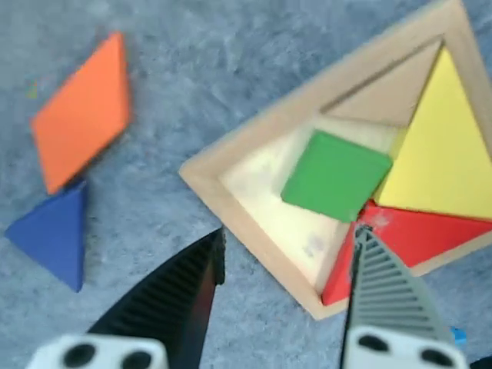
After rotating this photo by 360 degrees, is the green square to the left or right of the blue triangle?
[a] left [b] right
b
If the blue triangle stays put and the green square is nudged sideways toward it, is the green square nudged right or left?
[a] right [b] left
b
With scissors working down from the picture's top, which of the blue triangle or the green square do they reach first?
[a] the green square [b] the blue triangle
a
